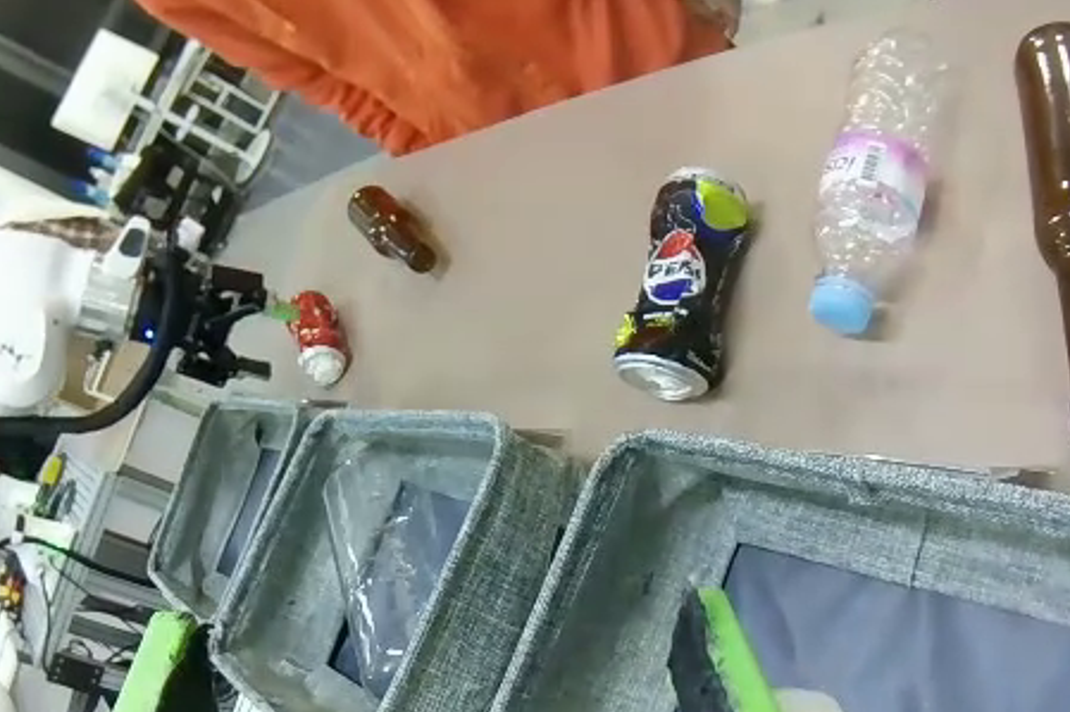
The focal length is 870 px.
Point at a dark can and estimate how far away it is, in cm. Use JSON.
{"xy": [697, 229], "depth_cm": 47.4}
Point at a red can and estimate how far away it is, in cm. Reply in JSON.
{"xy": [315, 325], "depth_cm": 92.1}
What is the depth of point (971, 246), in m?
0.359
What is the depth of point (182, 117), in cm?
520.5
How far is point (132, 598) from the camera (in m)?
2.308
